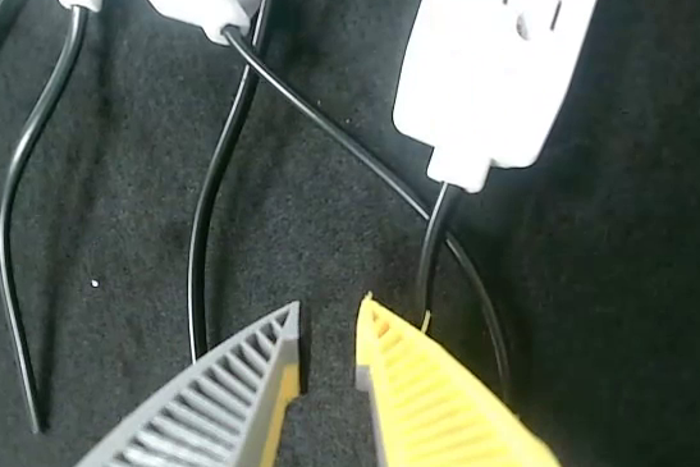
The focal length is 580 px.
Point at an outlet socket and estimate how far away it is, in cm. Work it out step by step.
Pixel: (502, 45)
Edges: (414, 22), (572, 73)
Span in the image = sqrt((572 - 414)^2 + (73 - 22)^2) = 166 px
True span: about 3.4 cm
Distance from the camera = focal length * true span / span in the image = 580 * 3.4 / 166 = 11.9 cm
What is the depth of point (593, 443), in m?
0.130
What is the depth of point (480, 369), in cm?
13.8
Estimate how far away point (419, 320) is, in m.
0.141
